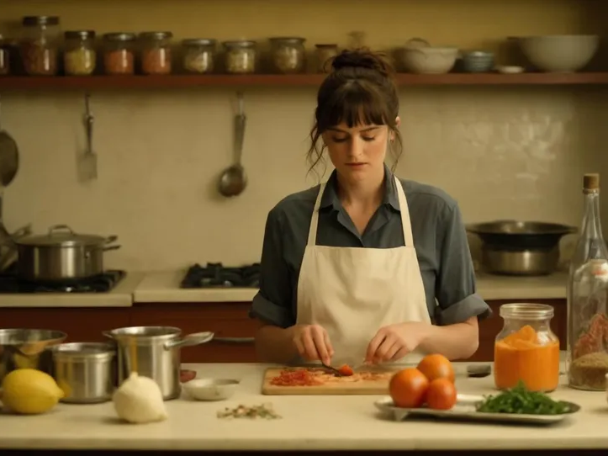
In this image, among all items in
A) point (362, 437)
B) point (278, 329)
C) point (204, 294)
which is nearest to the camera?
point (362, 437)

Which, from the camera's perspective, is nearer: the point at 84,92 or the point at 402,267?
the point at 402,267

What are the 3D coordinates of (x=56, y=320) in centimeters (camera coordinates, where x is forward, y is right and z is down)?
(406, -94, 35)

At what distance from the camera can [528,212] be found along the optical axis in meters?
4.77

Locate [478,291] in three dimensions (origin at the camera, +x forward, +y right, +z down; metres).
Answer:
(4.01, 0.65, 0.24)

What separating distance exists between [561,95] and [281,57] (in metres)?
1.27

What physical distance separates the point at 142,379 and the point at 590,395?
1.00 m

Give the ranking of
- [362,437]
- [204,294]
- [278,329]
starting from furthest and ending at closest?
[204,294], [278,329], [362,437]

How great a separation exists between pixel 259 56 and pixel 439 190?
194cm

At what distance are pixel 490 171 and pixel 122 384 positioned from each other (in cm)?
283

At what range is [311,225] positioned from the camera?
2.86 meters

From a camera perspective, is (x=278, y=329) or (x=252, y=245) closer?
(x=278, y=329)

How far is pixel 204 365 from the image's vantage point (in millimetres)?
2765

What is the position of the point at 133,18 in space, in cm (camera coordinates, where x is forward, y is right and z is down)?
(461, -74, -90)

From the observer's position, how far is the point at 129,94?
4647mm

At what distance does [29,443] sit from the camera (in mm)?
2087

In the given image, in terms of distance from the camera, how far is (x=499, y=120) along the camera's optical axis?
185 inches

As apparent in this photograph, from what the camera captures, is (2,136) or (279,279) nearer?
(279,279)

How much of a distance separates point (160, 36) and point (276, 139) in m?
0.67

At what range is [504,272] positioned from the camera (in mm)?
4373

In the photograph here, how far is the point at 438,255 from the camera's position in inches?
112

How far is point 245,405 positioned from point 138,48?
103 inches

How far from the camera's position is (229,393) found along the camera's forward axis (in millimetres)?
2381
